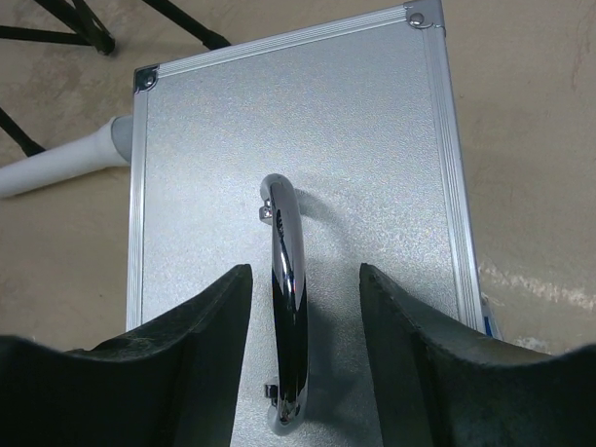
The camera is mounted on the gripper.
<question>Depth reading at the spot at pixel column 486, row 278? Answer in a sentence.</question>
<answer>The camera sees the spot at pixel column 486, row 278 at a depth of 28.1 centimetres.</answer>
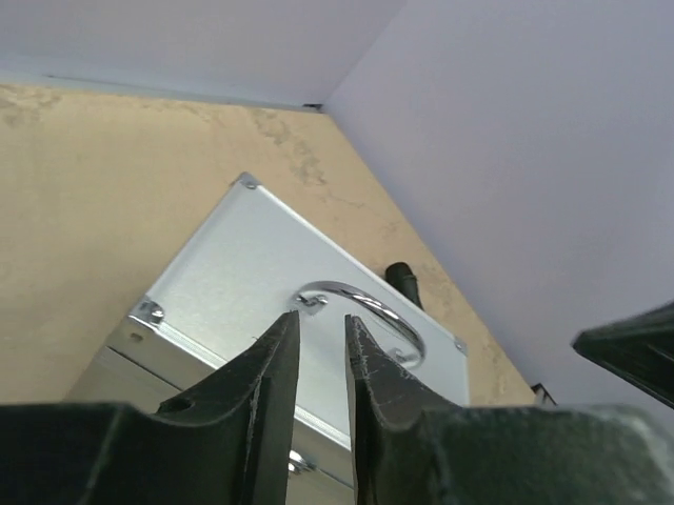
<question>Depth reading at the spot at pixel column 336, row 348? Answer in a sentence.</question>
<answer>The camera sees the spot at pixel column 336, row 348 at a depth of 27.0 centimetres.</answer>
